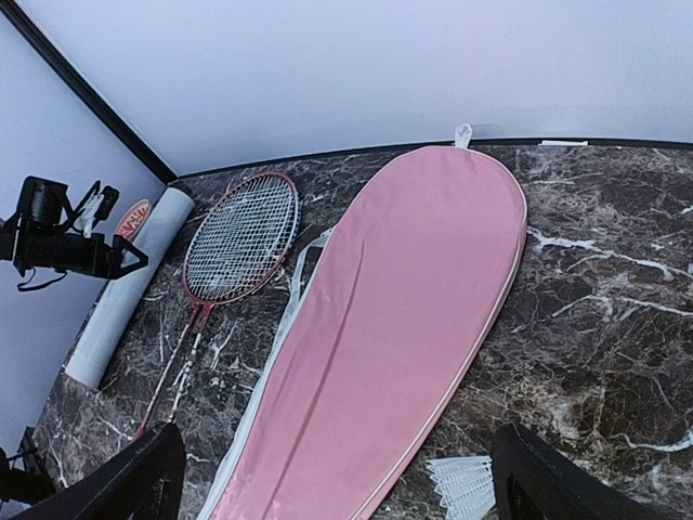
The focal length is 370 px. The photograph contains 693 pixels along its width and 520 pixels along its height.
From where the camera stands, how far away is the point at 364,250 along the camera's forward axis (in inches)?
16.03

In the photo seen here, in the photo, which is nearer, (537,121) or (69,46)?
(537,121)

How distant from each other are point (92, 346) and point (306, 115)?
1.701ft

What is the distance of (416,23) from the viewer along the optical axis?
365 millimetres

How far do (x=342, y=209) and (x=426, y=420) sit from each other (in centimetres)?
29.4

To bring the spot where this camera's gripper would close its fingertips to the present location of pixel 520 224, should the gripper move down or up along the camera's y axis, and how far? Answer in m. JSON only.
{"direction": "up", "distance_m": 0.087}

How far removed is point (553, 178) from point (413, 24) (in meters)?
0.239

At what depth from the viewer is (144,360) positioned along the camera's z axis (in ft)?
1.663

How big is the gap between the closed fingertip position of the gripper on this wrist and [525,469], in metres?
0.051

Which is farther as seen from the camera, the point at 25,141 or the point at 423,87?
the point at 25,141

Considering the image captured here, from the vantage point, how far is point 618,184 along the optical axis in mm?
312

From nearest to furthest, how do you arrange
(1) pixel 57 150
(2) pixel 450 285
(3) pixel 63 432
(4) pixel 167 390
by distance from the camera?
(2) pixel 450 285
(4) pixel 167 390
(3) pixel 63 432
(1) pixel 57 150

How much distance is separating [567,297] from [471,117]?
275 millimetres

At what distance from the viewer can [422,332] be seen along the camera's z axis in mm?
326

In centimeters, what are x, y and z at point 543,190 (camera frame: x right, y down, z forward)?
(22.4, -7.7, 35.6)

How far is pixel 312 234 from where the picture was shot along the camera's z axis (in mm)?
485

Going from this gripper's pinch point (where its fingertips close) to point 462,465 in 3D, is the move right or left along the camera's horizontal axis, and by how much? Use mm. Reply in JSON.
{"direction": "right", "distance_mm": 99}

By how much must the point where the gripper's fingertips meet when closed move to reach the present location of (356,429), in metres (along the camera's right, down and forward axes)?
(0.018, 0.096, 0.211)

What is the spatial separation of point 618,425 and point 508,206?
23.3cm

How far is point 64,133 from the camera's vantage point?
65.9cm

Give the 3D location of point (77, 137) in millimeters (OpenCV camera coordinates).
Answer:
(-603, -288, 687)

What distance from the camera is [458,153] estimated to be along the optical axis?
1.376 ft

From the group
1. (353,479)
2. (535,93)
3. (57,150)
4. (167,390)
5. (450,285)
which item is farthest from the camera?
(57,150)

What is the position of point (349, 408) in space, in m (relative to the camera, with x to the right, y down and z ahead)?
(0.012, 0.134, 0.320)

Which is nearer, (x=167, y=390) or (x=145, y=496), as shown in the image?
(x=145, y=496)

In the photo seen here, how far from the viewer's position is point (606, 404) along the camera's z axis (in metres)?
0.221

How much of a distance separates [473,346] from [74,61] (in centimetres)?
93.6
